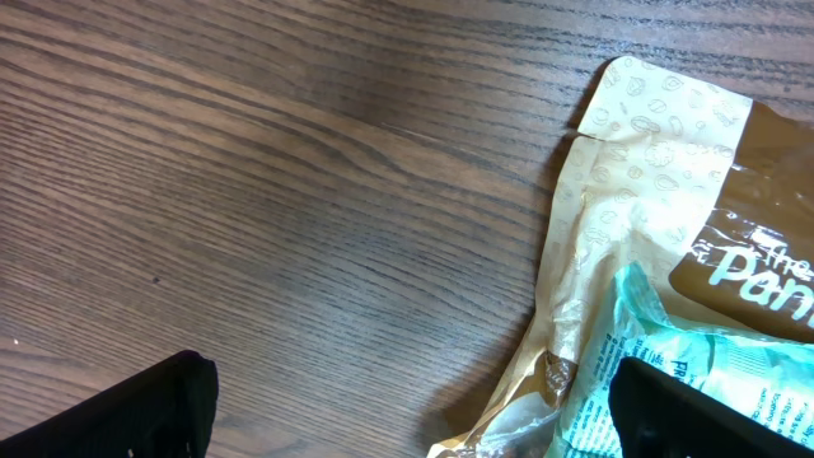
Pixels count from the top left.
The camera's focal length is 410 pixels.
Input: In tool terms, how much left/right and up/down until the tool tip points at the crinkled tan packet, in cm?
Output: 8.1 cm to the right / 3.2 cm up
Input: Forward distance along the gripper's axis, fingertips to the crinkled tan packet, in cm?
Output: Around 6.2 cm
